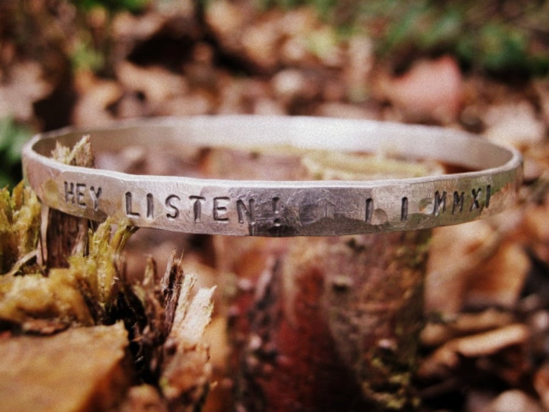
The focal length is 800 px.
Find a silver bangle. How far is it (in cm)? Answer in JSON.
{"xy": [279, 196], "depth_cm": 10.4}
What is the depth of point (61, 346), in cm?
9.3
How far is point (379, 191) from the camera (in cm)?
10.6
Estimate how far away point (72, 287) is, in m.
0.099
